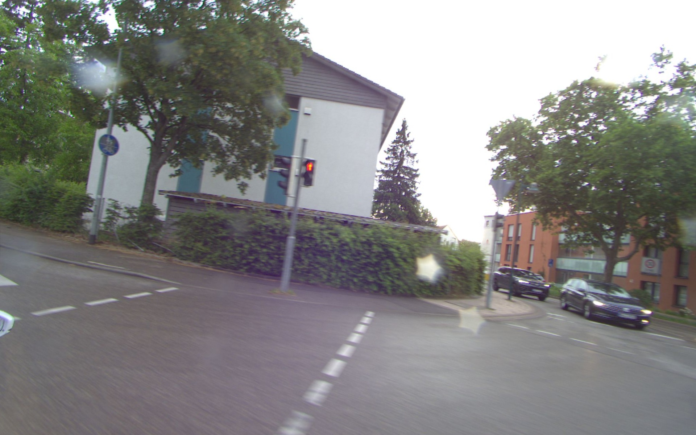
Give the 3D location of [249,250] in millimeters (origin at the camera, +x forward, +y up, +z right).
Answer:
(9772, -602, -2732)

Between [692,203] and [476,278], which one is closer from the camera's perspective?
[476,278]

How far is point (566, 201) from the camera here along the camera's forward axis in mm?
22942

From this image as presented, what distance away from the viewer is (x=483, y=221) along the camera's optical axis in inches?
3012

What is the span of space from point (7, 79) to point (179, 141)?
25.9 m

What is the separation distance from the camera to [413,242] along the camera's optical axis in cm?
1143

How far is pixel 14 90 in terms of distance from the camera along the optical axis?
2772 centimetres

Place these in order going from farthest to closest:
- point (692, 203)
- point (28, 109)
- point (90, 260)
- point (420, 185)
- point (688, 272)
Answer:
point (420, 185) > point (28, 109) > point (688, 272) > point (692, 203) > point (90, 260)

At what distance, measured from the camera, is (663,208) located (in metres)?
19.9

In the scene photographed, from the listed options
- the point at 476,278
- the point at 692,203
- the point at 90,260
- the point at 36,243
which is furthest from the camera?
the point at 692,203

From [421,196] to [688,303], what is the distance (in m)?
23.3

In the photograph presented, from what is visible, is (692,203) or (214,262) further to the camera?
(692,203)

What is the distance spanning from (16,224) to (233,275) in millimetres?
8880

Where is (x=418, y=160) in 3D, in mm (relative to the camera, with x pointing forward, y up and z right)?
(40003, 7190, 7737)

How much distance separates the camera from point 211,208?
12.2 metres

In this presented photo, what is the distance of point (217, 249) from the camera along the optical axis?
9.89m

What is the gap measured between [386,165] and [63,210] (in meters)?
32.2

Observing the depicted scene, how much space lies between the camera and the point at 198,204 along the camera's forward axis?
39.9ft

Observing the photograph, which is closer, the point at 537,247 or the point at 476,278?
the point at 476,278

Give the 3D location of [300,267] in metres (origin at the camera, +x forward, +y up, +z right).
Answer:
(9.84, -1.06, -1.36)

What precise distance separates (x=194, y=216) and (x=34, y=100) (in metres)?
29.6

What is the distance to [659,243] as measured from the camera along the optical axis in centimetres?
2377

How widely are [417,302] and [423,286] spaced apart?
161 cm
